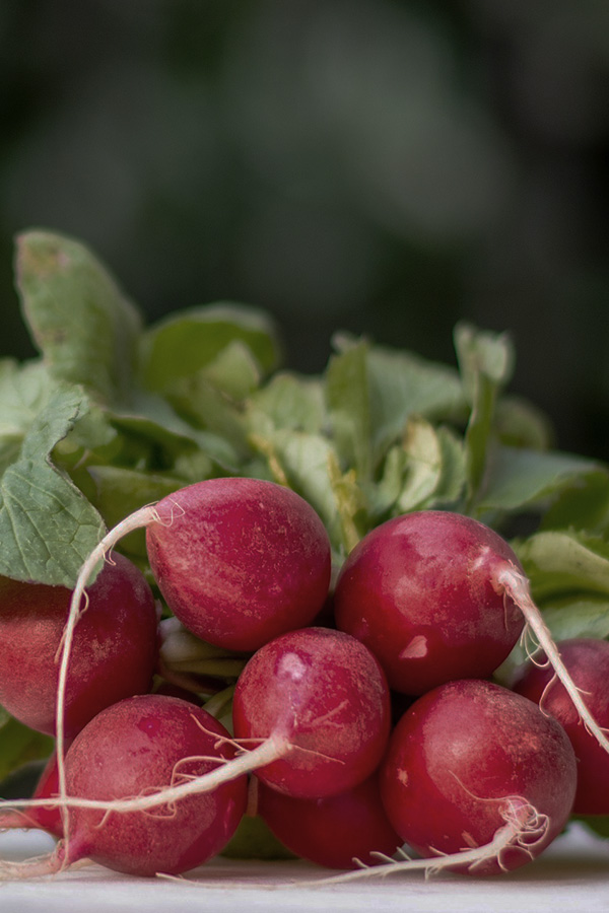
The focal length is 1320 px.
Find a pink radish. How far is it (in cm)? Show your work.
Pixel: (475, 782)
Edge pixels: (325, 880), (550, 717)
Size in the image = √((550 - 325)² + (880 - 717)²) = 278 px
Physical size ≈ 4.2 cm
Depth = focal length · physical size / size in the image = 1320 · 4.2 / 278 = 19.9 cm
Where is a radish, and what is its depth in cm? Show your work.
Pixel: (221, 572)
Edge pixels: (57, 688), (310, 508)
Size in the image = √((310 - 57)² + (688 - 508)²) = 310 px
Physical size ≈ 4.8 cm
Depth = focal length · physical size / size in the image = 1320 · 4.8 / 310 = 20.4 cm
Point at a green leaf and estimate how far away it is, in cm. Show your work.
Pixel: (481, 394)
Edge pixels: (469, 507), (483, 333)
Size in the image = √((483 - 469)² + (507 - 333)²) = 175 px
Physical size ≈ 3.7 cm
Depth = focal length · physical size / size in the image = 1320 · 3.7 / 175 = 27.9 cm
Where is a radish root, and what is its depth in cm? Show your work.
Pixel: (470, 857)
Edge pixels: (289, 886), (549, 825)
Size in the image = √((549 - 289)² + (886 - 825)²) = 267 px
Physical size ≈ 3.9 cm
Depth = focal length · physical size / size in the image = 1320 · 3.9 / 267 = 19.3 cm
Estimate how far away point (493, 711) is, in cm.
20.0
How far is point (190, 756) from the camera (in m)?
0.197
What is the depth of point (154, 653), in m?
0.218
